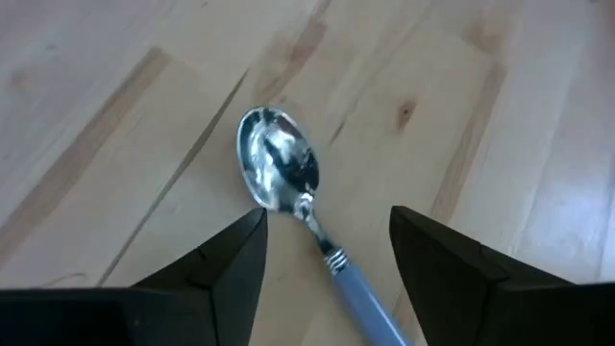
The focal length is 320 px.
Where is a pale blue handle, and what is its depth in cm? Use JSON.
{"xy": [381, 332], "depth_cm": 14.1}
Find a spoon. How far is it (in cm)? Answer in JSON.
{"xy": [279, 163], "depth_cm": 13.7}
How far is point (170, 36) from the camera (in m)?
0.155
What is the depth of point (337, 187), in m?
0.158
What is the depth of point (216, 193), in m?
0.146
